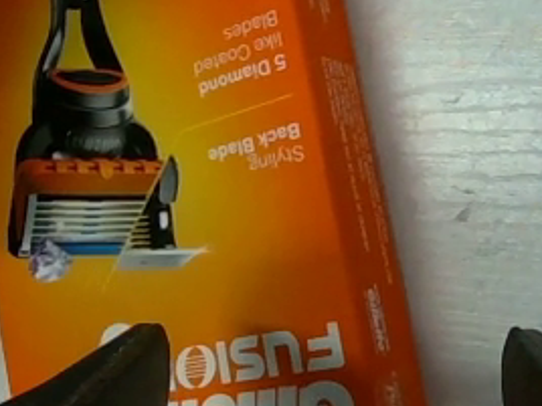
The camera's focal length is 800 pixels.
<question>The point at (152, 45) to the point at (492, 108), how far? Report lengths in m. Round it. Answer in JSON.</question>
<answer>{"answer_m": 0.08}</answer>
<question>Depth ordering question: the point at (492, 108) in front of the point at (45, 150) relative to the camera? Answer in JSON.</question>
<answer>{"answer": true}</answer>
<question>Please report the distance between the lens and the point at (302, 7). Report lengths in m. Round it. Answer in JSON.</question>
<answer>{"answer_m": 0.16}</answer>
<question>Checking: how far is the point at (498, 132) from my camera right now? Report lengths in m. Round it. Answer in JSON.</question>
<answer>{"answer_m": 0.16}</answer>
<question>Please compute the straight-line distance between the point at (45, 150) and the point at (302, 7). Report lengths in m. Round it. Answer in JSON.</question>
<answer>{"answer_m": 0.07}</answer>
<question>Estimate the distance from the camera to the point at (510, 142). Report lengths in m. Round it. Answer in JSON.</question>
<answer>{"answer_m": 0.16}</answer>
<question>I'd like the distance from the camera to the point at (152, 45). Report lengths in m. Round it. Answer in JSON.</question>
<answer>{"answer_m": 0.18}</answer>
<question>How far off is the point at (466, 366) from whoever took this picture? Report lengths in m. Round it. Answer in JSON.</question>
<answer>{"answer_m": 0.17}</answer>
